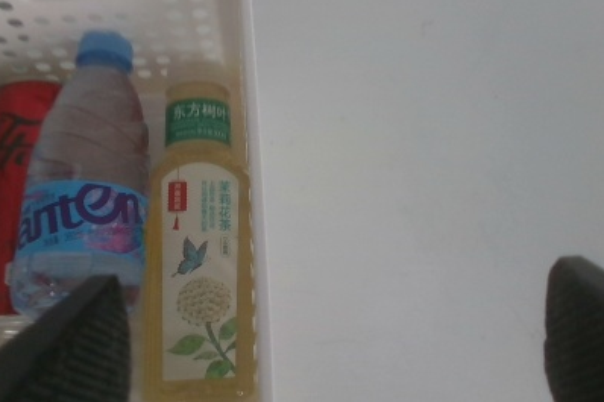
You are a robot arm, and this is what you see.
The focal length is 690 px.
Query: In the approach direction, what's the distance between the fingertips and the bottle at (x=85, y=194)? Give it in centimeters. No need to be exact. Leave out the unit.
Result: 20
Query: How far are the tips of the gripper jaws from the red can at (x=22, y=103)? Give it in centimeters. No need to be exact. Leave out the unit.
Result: 34
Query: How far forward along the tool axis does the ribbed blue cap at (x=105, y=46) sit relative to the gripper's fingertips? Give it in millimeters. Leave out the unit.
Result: 278
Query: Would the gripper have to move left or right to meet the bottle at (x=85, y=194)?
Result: left
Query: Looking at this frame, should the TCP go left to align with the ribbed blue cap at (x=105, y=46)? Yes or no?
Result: yes
